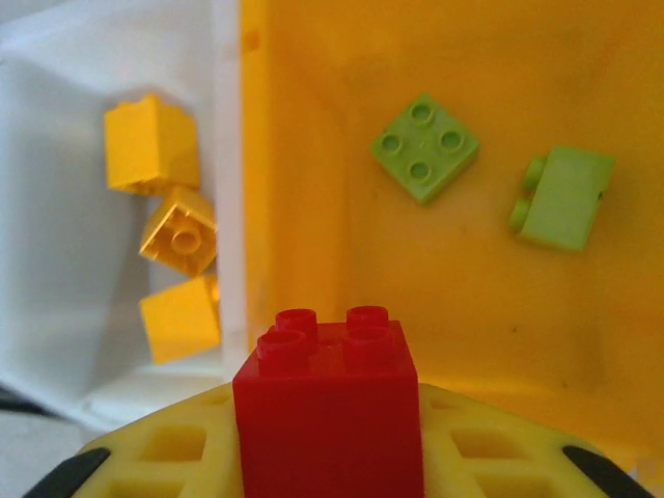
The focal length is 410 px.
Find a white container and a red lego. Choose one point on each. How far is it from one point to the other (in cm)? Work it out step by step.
White container: pixel (62, 311), depth ≈ 19.3 cm
Red lego: pixel (330, 399), depth ≈ 6.2 cm
Difference in the image plane ≈ 12.7 cm
Depth difference = 19.3 - 6.2 = 13.1 cm
Distance = √(difference in the image plane² + depth difference²) = √(12.7² + 13.1²) = 18.2 cm
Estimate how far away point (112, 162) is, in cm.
20.0
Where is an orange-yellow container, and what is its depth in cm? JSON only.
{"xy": [498, 311], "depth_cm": 16.7}
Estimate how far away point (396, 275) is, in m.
0.181
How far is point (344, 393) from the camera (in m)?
0.062
